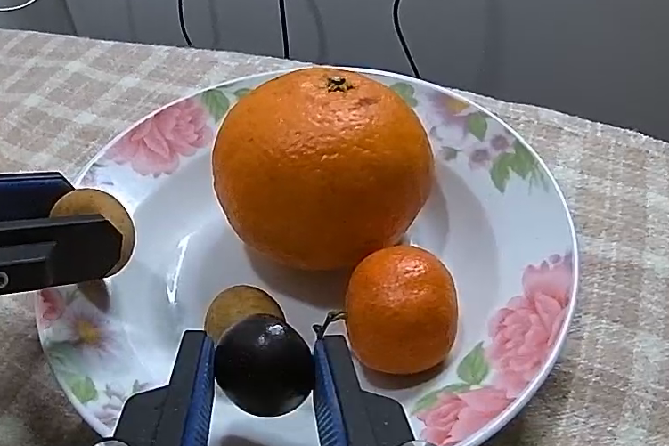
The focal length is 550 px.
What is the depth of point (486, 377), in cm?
13.6
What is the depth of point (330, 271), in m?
0.193
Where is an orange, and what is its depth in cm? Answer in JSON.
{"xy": [321, 161], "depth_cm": 15.9}
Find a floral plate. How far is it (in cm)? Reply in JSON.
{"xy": [499, 225], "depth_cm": 17.8}
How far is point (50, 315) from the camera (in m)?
0.163
